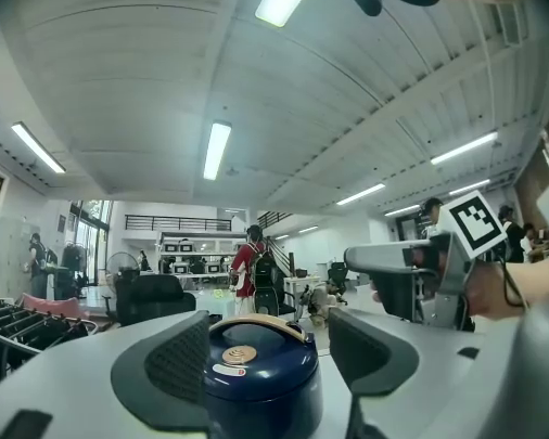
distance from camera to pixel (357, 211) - 496.2 cm
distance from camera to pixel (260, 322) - 28.4 cm
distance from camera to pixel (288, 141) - 233.3 cm
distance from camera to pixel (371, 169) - 311.9 cm
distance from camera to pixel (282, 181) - 354.1 cm
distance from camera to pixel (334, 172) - 323.7 cm
